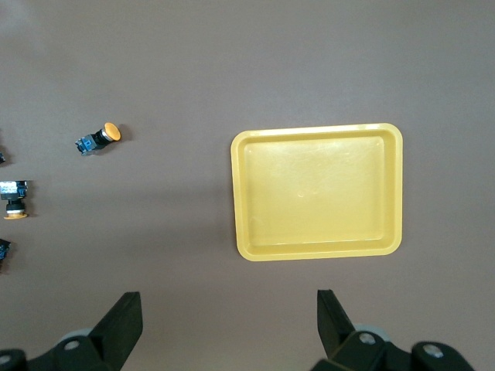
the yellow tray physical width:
0.34 metres.
